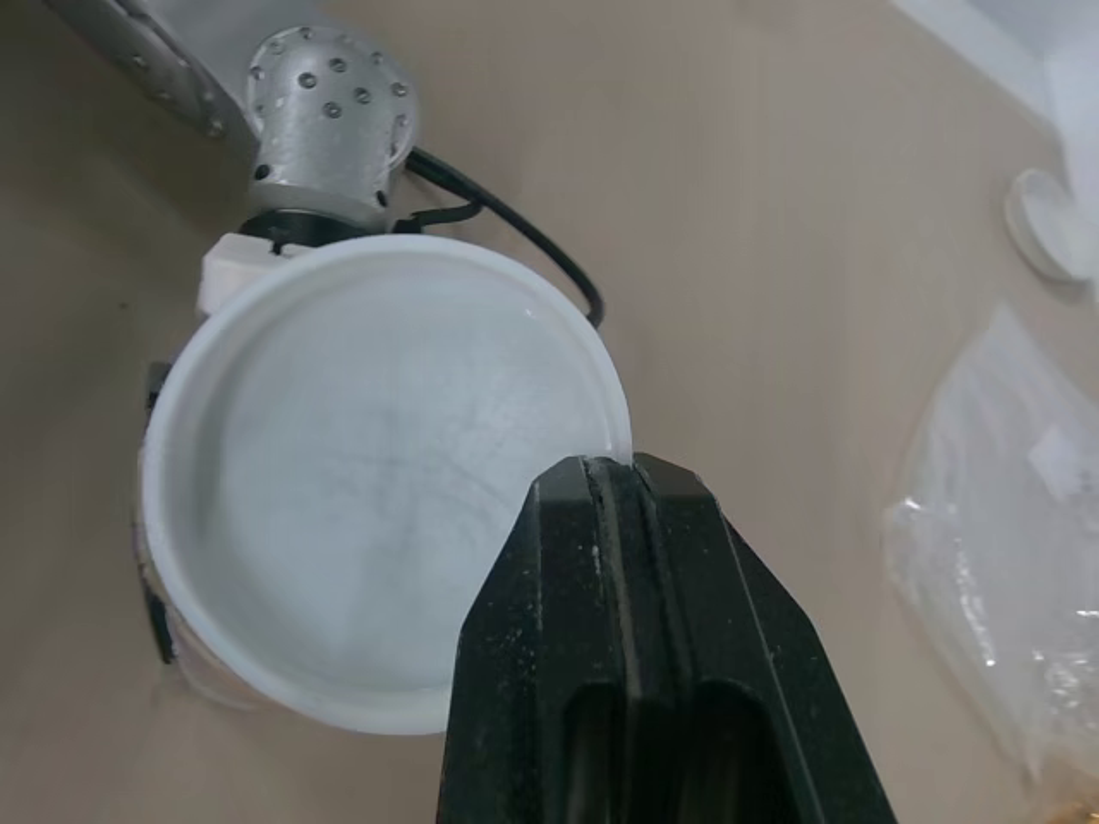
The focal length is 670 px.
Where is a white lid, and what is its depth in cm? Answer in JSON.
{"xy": [356, 424], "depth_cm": 10.4}
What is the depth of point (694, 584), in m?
0.063
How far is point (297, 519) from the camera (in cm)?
10.0
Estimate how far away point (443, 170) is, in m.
0.271
